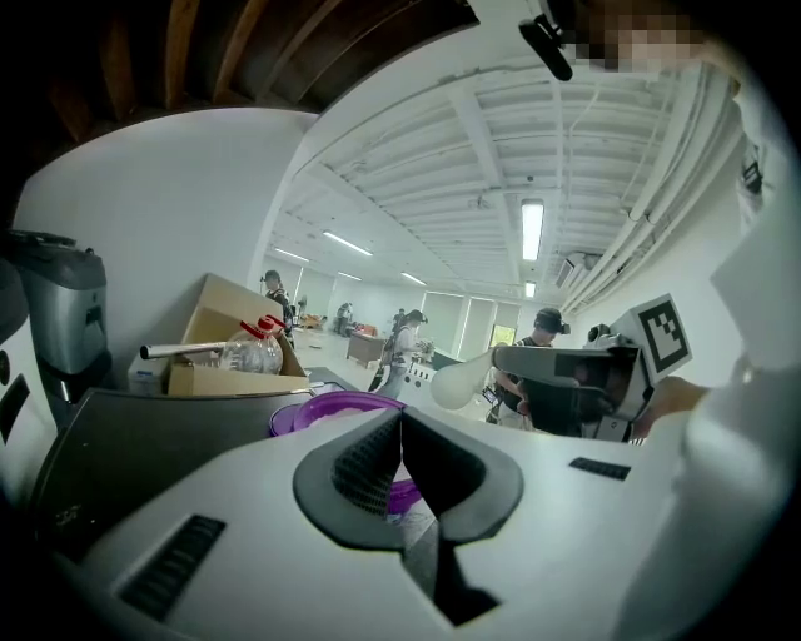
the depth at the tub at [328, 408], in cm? 23.0 cm.
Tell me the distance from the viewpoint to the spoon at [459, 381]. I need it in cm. 19.2 cm, roughly.
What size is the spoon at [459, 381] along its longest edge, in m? Approximately 0.062 m.
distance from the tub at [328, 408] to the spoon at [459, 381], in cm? Just about 17.2 cm.
